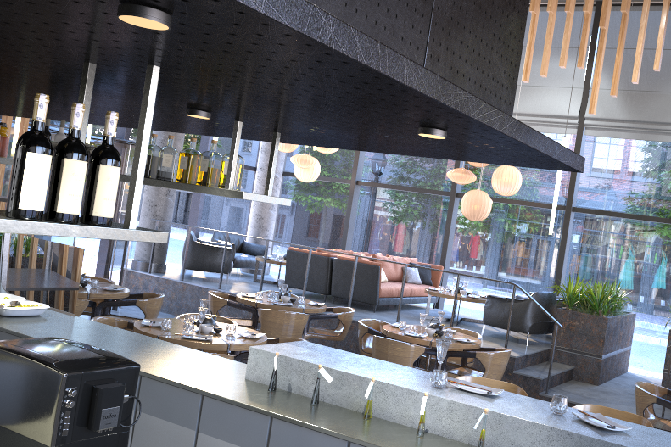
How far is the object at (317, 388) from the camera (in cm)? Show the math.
Edge pixels: (322, 365), (313, 406)
Actual size ~ 21.3 cm
Size in the image = sqrt((322 - 313)**2 + (406 - 365)**2) = 42 px
Focal length ~ 750 px
Depth = focal length * actual size / size in the image = 750 * 21.3 / 42 = 380.4 cm
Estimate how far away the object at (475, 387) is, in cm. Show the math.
Edge pixels: (446, 380), (502, 393)
Actual size ~ 29.3 cm
Size in the image = sqrt((502 - 446)**2 + (393 - 380)**2) = 57 px
Depth = focal length * actual size / size in the image = 750 * 29.3 / 57 = 385.5 cm
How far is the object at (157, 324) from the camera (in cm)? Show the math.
Edge pixels: (140, 324), (171, 324)
Actual size ~ 25.4 cm
Size in the image = 171 - 140 = 31 px
Depth = focal length * actual size / size in the image = 750 * 25.4 / 31 = 614.5 cm
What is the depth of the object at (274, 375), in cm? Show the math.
Edge pixels: (277, 353), (270, 392)
Actual size ~ 20.6 cm
Size in the image = sqrt((277 - 270)**2 + (392 - 353)**2) = 40 px
Depth = focal length * actual size / size in the image = 750 * 20.6 / 40 = 386.3 cm
